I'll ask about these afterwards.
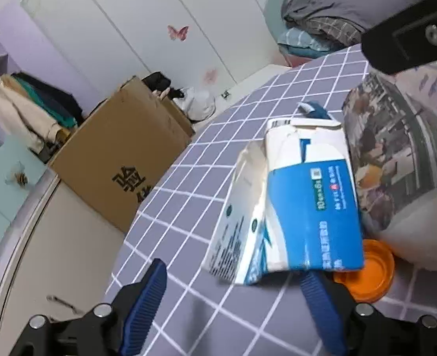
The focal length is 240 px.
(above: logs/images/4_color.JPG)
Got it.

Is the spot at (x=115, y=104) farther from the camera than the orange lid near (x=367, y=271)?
yes

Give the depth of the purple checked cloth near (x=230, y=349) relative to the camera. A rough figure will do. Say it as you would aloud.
eleven centimetres

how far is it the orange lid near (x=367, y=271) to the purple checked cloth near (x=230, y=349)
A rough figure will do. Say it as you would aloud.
nine centimetres

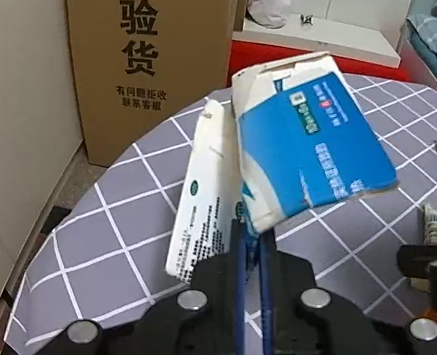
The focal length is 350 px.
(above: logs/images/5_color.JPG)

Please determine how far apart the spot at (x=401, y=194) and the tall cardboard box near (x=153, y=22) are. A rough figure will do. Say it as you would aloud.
seventy-eight centimetres

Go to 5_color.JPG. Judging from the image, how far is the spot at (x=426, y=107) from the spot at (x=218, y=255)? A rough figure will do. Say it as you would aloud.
thirty-four centimetres

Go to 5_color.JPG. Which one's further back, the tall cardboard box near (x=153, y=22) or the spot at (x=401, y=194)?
the tall cardboard box near (x=153, y=22)

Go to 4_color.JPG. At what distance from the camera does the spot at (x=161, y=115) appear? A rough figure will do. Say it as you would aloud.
ninety-three centimetres

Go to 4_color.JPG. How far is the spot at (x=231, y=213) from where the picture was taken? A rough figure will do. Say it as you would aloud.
fourteen centimetres

